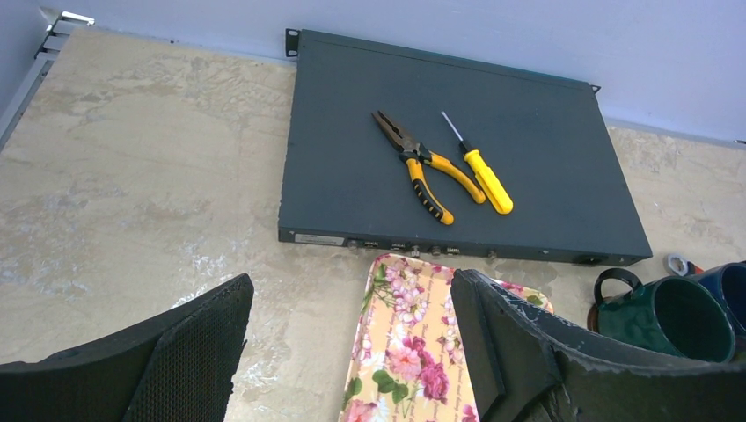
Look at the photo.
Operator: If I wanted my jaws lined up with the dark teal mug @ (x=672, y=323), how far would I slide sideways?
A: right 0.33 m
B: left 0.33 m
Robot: A: right 0.33 m
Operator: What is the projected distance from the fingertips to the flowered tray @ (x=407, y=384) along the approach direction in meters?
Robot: 0.04 m
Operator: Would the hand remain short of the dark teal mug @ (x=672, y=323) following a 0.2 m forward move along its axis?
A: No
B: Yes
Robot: A: No
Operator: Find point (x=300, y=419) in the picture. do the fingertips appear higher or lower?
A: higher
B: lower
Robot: A: higher
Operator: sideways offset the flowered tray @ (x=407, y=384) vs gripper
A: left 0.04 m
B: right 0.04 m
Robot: B: right 0.04 m
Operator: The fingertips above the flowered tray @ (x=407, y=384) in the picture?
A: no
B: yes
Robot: B: yes
